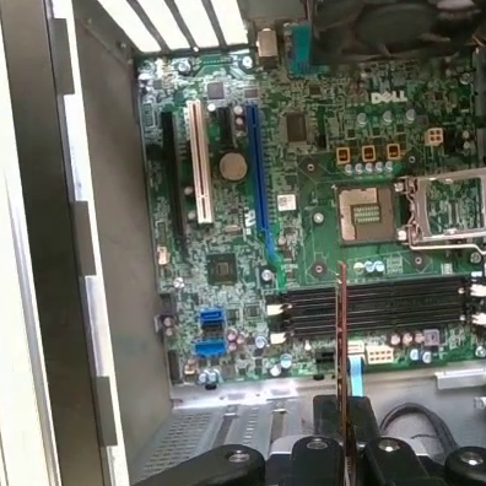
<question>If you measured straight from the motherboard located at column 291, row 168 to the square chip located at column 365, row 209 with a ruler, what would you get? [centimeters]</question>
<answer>Around 6.2 centimeters</answer>
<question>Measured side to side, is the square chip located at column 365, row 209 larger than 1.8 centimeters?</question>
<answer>Yes</answer>
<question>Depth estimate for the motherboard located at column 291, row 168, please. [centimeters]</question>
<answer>Around 35.6 centimeters</answer>
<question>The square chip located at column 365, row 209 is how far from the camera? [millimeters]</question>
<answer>Around 358 millimeters</answer>
